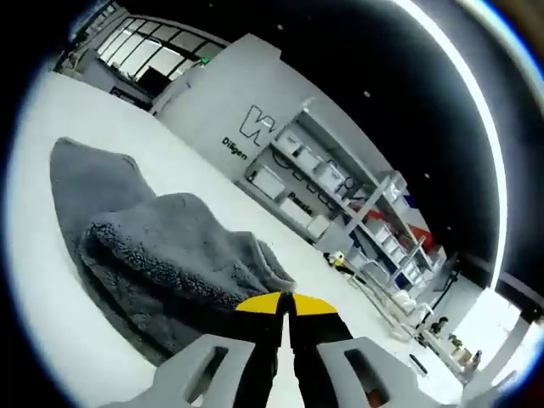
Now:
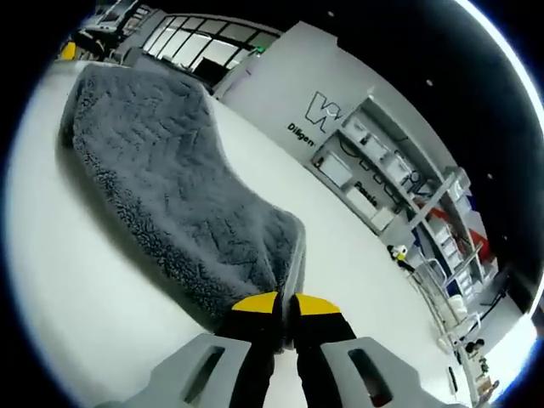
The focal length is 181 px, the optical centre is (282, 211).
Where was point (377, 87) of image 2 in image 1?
[313, 100]
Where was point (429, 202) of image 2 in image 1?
[365, 206]
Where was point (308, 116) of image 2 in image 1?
[243, 130]
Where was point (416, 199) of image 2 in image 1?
[352, 204]
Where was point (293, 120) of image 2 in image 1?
[228, 134]
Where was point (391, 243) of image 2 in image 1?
[327, 250]
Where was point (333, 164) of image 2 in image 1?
[266, 177]
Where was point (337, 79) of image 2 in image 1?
[274, 92]
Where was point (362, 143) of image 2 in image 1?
[294, 155]
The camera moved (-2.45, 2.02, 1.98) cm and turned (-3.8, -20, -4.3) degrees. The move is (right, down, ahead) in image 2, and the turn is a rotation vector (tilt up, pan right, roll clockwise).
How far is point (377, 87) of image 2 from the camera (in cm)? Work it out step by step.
In image 1: (313, 100)
Lens distortion: too large to triangulate
Depth ~ 197.7 cm
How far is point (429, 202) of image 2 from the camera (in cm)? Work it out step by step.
In image 1: (365, 206)
Lens distortion: too large to triangulate
Depth ~ 167.5 cm
